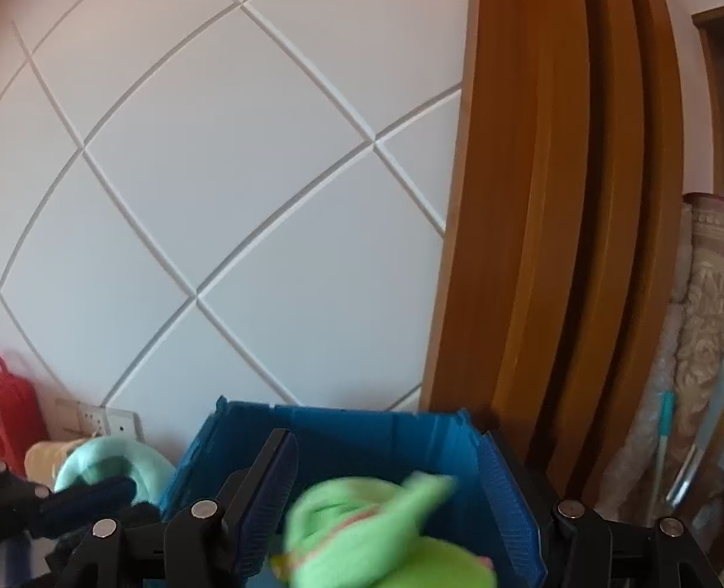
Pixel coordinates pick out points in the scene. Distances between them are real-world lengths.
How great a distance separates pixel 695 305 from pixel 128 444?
1.23m

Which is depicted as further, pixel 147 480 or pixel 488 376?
pixel 488 376

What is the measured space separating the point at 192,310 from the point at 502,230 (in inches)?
22.42

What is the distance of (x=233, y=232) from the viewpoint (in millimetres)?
631

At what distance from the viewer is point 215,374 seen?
2.203 ft

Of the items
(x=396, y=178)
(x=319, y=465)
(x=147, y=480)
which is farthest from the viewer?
(x=396, y=178)

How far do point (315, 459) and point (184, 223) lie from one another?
484 millimetres

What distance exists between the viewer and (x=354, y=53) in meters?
0.59

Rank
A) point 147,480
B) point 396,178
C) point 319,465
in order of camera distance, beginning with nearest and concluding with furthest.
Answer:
1. point 147,480
2. point 319,465
3. point 396,178

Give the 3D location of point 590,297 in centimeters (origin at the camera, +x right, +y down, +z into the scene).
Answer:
(40.1, -0.5, 55.7)

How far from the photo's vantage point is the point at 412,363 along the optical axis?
2.308 ft

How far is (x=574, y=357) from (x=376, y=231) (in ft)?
1.41

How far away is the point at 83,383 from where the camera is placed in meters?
0.64

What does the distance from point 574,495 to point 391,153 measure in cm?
83.6

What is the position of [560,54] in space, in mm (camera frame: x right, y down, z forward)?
(328, -434, 470)

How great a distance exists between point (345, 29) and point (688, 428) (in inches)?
46.87

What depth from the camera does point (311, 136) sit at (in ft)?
2.02

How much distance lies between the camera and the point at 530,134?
530mm

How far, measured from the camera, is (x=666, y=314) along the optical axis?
2.005 feet

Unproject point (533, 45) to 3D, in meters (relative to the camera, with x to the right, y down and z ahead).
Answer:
(0.290, -0.459, 0.492)

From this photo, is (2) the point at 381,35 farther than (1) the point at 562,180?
Yes

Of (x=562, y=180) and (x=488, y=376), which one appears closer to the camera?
(x=562, y=180)

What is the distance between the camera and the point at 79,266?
604 mm
